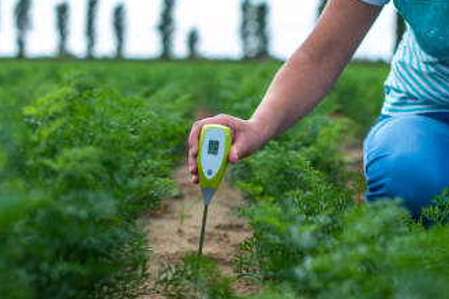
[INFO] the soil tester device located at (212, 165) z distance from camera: 1.4 meters
